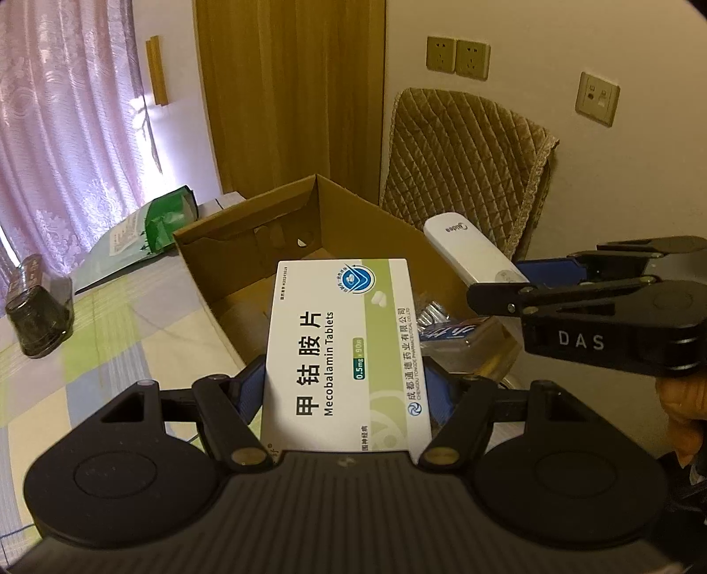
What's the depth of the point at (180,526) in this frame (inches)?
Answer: 1.5 inches
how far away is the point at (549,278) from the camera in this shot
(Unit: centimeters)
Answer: 18.2 centimeters
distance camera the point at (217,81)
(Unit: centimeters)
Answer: 51.2 centimeters
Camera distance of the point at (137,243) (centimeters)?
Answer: 47.7 centimeters
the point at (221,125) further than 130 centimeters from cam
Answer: nope
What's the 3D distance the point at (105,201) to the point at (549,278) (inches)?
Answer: 59.7 inches
